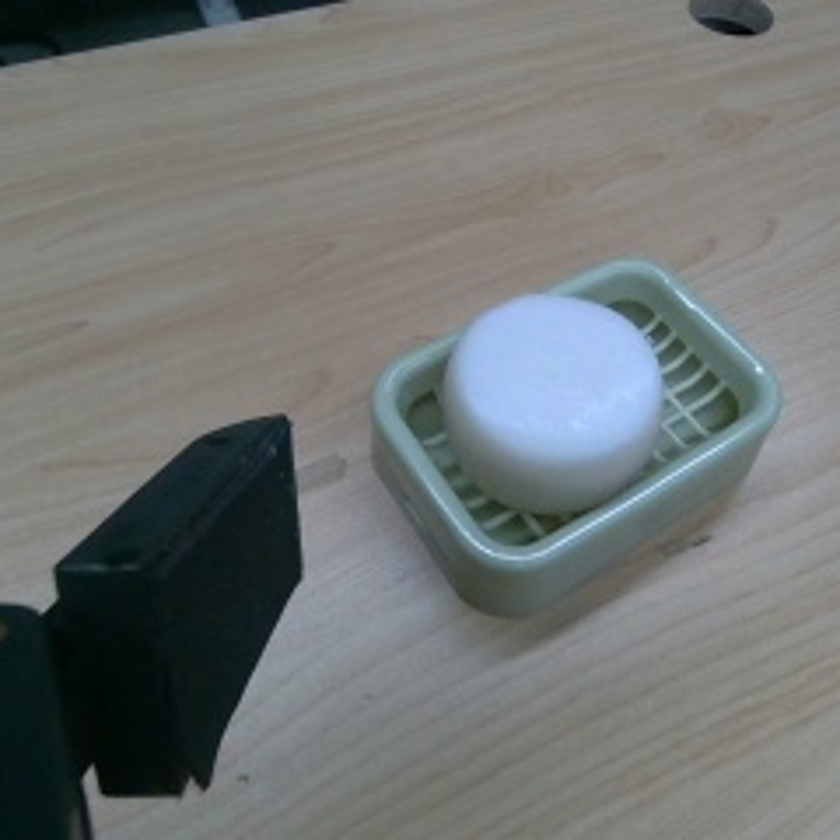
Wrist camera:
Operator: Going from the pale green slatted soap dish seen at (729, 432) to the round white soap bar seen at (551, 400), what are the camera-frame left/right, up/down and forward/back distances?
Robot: 0.057m left, 0.009m up, 0.023m back
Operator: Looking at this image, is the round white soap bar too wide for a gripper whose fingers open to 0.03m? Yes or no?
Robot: yes
